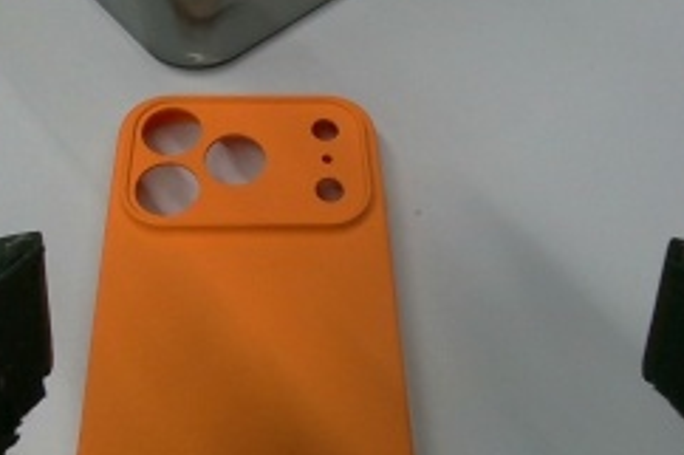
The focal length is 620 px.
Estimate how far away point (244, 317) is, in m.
0.150
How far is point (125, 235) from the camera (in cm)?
15.9
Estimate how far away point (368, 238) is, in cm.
16.0
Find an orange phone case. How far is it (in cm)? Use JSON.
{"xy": [250, 332], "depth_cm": 14.8}
